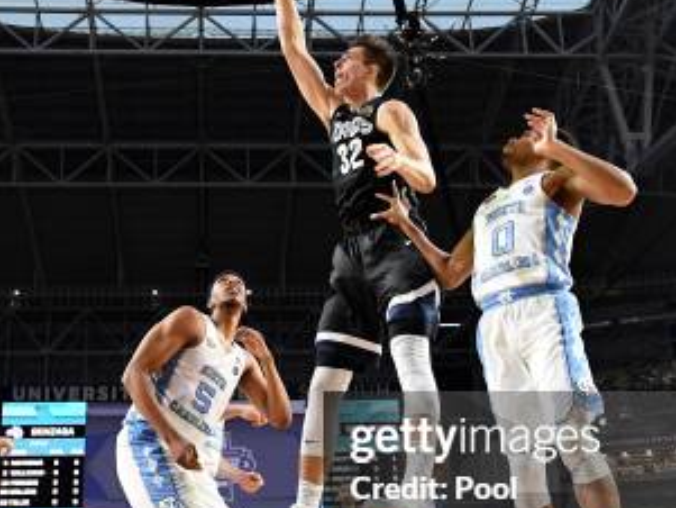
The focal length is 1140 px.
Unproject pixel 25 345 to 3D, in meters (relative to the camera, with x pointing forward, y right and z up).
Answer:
(32.00, -8.96, -2.60)

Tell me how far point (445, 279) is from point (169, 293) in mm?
25933

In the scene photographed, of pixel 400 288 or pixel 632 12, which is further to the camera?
pixel 632 12

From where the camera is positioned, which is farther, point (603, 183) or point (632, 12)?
point (632, 12)

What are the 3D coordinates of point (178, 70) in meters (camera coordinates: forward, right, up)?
(24.03, -3.36, 3.86)

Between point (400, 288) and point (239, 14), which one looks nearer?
point (400, 288)

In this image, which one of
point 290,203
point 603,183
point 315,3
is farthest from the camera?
point 290,203

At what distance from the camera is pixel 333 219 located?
29.4 metres

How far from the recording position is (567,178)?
4.79 metres

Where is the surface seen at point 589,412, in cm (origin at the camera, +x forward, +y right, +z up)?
(440, 94, -60)

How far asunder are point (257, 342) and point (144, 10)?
55.6 ft

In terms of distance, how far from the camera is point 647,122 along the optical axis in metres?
21.6

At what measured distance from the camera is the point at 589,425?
173 inches

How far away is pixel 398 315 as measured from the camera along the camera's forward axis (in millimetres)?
4931

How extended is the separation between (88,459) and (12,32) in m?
9.50

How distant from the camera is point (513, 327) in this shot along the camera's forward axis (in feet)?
15.4

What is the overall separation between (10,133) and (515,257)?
2150cm

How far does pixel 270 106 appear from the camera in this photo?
998 inches

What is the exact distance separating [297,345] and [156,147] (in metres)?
8.91

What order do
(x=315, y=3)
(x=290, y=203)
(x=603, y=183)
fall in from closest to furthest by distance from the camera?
(x=603, y=183) → (x=315, y=3) → (x=290, y=203)

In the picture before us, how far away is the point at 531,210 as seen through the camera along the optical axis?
4775 mm

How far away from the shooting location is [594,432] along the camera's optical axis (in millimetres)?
4518

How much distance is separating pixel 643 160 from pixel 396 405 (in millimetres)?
8216
